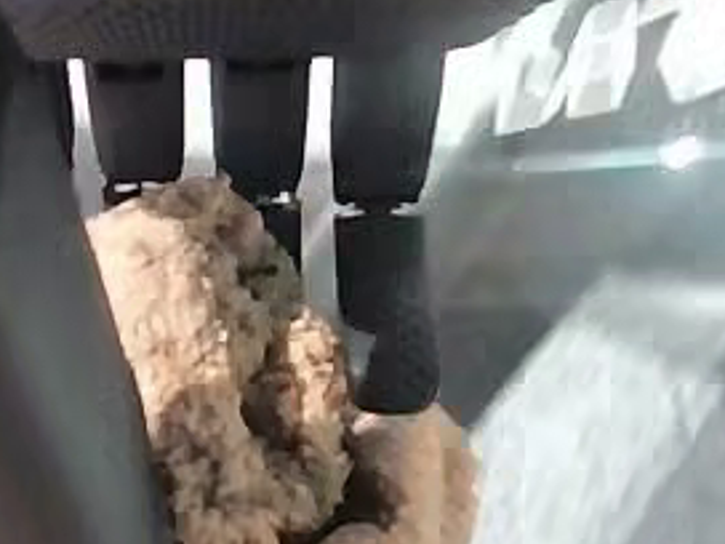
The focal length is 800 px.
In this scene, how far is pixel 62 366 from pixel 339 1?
37 mm

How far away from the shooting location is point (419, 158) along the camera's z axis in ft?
0.43

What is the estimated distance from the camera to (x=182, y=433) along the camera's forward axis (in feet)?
0.25

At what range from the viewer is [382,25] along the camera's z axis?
0.246ft

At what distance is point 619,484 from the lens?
0.14 m

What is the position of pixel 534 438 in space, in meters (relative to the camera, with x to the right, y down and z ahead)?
(0.029, 0.029, 0.149)

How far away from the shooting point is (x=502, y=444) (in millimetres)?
151

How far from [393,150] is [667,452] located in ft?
0.21

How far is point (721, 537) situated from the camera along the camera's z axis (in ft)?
0.44

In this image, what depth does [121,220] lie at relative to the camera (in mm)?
102

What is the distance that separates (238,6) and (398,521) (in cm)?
5.8

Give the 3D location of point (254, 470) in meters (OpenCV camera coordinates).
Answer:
(-0.011, 0.019, 0.078)

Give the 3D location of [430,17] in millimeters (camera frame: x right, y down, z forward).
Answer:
(6, -22, 73)

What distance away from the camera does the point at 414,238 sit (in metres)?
0.13

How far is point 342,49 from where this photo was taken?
0.266ft

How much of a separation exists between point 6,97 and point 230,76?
0.08m
